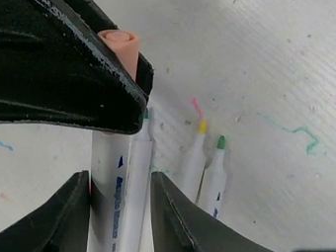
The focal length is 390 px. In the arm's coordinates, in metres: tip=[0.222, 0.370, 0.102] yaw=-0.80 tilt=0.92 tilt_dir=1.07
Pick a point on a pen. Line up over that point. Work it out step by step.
Pen: pixel (110, 208)
Where the gripper would land: (119, 162)
Error right in the picture ~ 0.000 m
Error up in the picture ~ -0.016 m
Picture right, in the arm's axes = (cos(yaw), sin(yaw)) = (cos(-0.80), sin(-0.80)) = (0.697, -0.717)
Picture up, in the arm's axes = (-sin(yaw), cos(yaw)) = (0.717, 0.697)
Move = error right * picture right + error up * picture up = 0.000 * (0.697, -0.717) + (-0.016) * (0.717, 0.697) = (-0.011, -0.011) m
New position = tip + move = (0.222, 0.370) + (-0.011, -0.011) = (0.211, 0.359) m
Distance to move = sqrt((-0.011)**2 + (-0.011)**2) = 0.016 m
Lined up already (within 0.02 m)? 0.016 < 0.02, so yes
